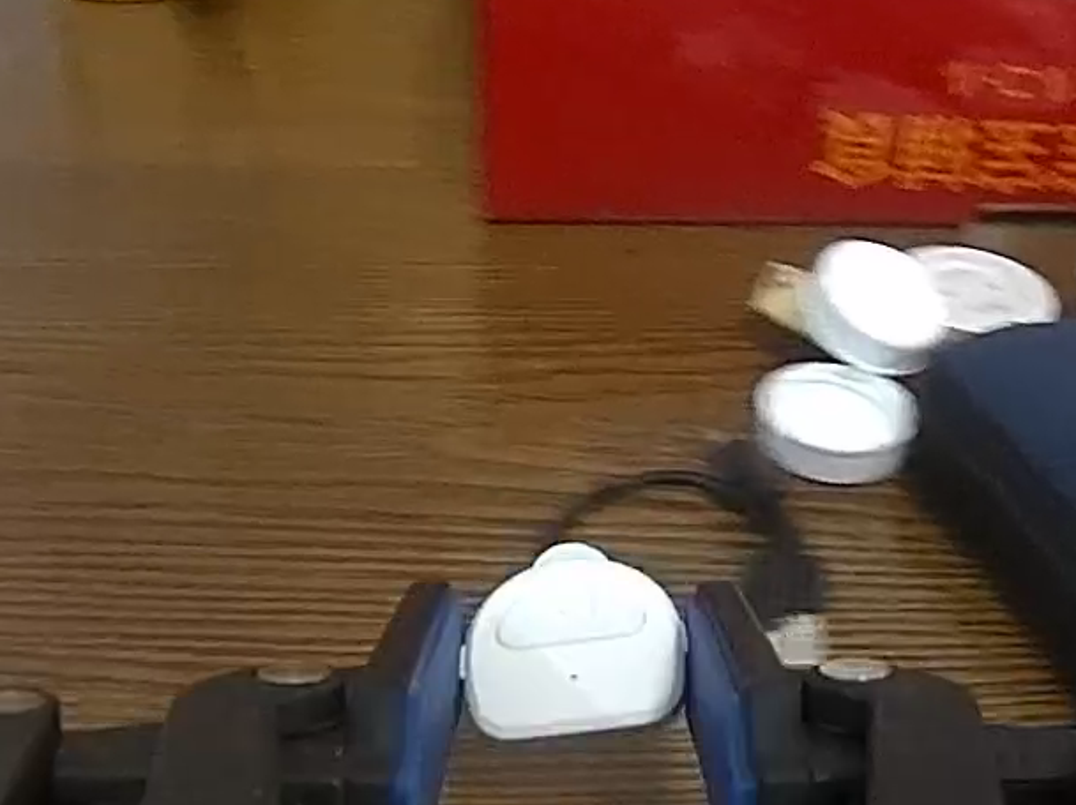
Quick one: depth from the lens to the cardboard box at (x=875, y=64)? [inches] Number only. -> 12.7
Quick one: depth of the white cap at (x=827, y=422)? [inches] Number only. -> 10.0
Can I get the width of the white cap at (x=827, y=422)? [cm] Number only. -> 3.1
